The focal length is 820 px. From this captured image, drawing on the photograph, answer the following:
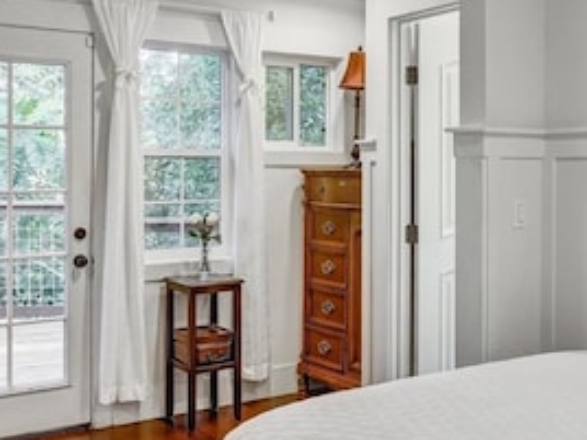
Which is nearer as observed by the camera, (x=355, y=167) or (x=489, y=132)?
(x=489, y=132)

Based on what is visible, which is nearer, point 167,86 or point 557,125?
point 557,125

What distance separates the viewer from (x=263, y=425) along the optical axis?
6.57 ft

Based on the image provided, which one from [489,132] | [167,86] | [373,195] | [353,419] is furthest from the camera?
[167,86]

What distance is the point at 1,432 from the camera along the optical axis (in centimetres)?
421

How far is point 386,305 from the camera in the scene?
3856 millimetres

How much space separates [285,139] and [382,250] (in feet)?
4.60

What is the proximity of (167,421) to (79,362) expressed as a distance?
557mm

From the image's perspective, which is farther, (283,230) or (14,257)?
(283,230)

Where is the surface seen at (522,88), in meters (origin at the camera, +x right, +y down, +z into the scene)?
(0.85, -0.49, 2.97)

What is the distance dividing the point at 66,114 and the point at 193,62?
83 cm

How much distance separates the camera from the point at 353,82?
4.74m

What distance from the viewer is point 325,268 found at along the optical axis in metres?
4.75

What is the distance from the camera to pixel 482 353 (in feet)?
9.66

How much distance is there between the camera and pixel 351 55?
4824 mm

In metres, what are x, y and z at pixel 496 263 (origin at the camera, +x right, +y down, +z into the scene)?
(0.74, 0.16, 2.95)

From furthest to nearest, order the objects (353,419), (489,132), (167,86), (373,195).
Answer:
(167,86), (373,195), (489,132), (353,419)

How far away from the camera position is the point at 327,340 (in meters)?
4.74

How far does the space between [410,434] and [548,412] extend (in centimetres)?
39

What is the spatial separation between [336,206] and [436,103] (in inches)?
38.6

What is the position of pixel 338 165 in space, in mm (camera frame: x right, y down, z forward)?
(288, -349, 5130)

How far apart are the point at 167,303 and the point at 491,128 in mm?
2297

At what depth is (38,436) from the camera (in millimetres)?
4283
